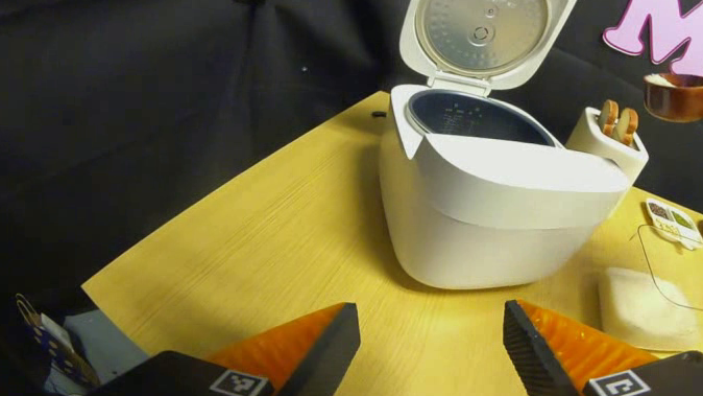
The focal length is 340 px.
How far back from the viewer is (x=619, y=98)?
0.573 meters

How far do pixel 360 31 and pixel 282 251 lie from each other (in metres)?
0.654

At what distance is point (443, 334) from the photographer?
302mm

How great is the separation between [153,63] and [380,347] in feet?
2.388

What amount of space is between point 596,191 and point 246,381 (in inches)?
11.23

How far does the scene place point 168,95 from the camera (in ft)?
2.186

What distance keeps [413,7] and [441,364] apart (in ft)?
1.535

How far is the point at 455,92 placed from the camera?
447 mm

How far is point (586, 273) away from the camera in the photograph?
1.241 feet

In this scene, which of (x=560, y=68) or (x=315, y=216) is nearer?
(x=315, y=216)

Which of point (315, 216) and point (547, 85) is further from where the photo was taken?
point (547, 85)

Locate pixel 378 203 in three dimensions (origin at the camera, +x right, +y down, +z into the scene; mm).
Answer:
(36, 8, 460)

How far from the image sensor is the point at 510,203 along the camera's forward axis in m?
0.233

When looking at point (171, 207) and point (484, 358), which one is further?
point (171, 207)

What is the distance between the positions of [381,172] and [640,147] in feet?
1.501

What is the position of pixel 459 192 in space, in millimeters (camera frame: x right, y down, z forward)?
(78, -4, 235)

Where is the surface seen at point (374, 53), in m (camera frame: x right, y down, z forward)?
(0.045, -0.403, 0.758)

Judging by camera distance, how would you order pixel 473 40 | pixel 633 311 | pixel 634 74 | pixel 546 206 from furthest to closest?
pixel 634 74, pixel 473 40, pixel 633 311, pixel 546 206

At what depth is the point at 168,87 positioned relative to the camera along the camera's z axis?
655mm

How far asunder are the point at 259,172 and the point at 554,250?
39.6cm

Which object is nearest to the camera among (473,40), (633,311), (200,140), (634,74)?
(633,311)

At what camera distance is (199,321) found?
0.897 feet

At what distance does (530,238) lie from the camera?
0.265 meters
